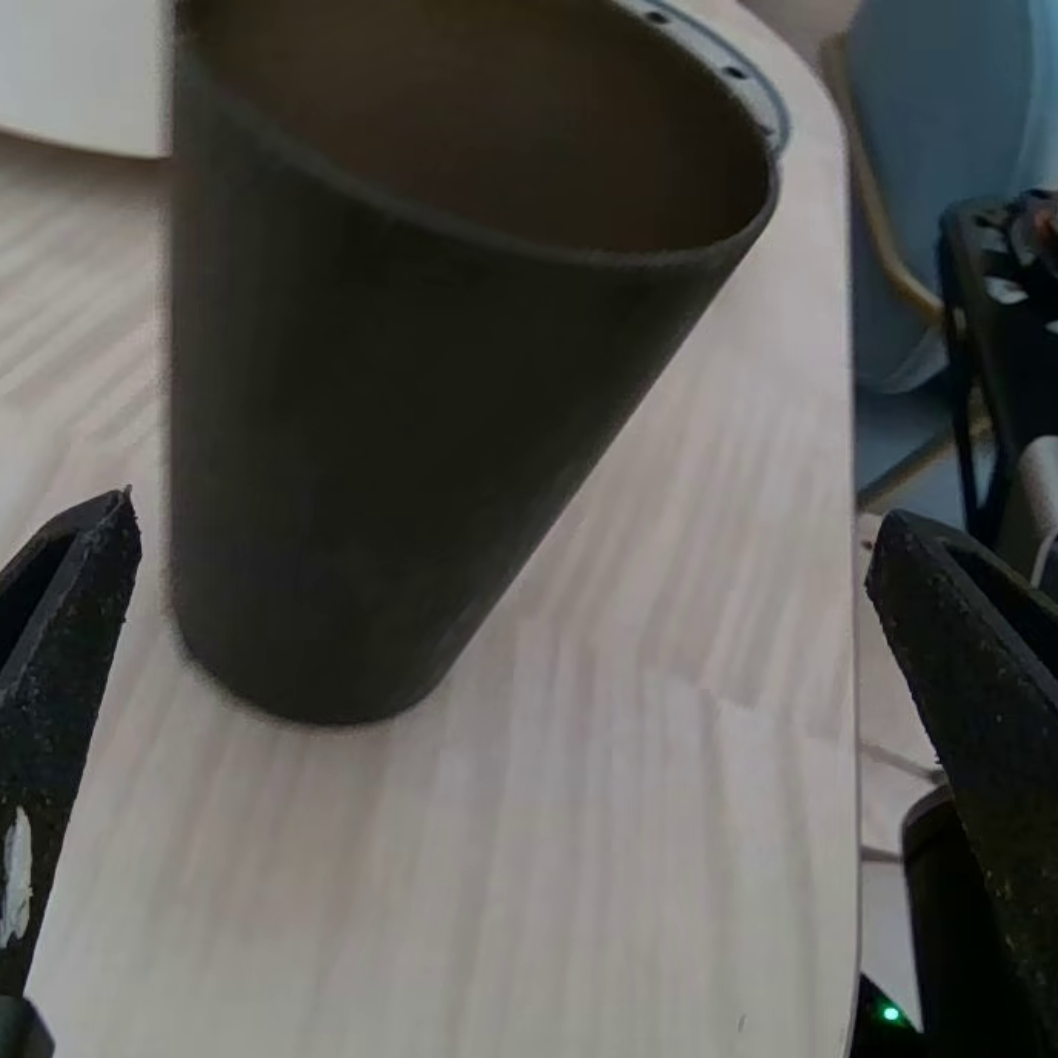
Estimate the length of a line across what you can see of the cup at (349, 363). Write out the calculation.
Actual span ~ 7.1 cm
Endpoints: (166, 363), (668, 363)
Span in pixels = 668 - 166 = 502 px
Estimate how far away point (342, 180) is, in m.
0.109
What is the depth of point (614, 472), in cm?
27.4
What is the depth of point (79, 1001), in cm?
16.1
